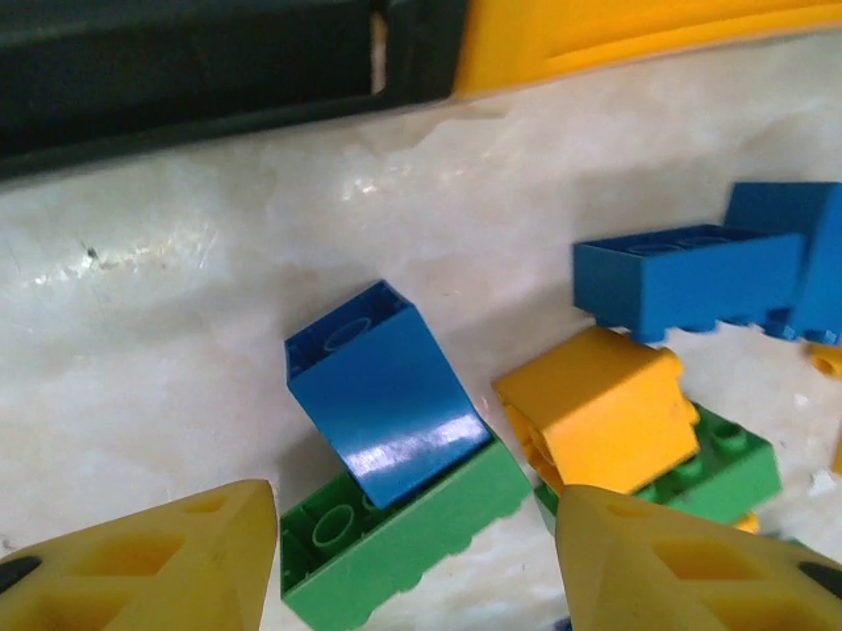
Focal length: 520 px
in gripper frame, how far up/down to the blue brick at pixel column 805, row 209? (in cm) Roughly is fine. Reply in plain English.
The TCP, moving up or down in the gripper's frame to center on the blue brick at pixel column 805, row 209, needs to go 4 centimetres up.
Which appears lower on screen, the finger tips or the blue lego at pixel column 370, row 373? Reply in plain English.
The finger tips are lower in the picture.
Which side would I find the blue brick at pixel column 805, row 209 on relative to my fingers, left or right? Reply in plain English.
The side of the gripper that the blue brick at pixel column 805, row 209 is on is the right.
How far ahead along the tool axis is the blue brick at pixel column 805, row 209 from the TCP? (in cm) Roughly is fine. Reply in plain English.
The approach depth from the fingertips to the blue brick at pixel column 805, row 209 is about 7 centimetres.
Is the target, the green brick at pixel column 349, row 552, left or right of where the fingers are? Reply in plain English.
With respect to the fingers, the green brick at pixel column 349, row 552 is located on the left.
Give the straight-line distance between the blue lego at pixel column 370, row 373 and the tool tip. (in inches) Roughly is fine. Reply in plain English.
The blue lego at pixel column 370, row 373 is located 1 inch from the end effector's fingertips.
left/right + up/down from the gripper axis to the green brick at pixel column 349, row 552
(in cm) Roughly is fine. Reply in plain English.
The in-plane displacement from the gripper axis to the green brick at pixel column 349, row 552 amounts to 2 centimetres to the left and 3 centimetres down.
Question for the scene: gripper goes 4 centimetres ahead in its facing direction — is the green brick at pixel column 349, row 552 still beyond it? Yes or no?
No.
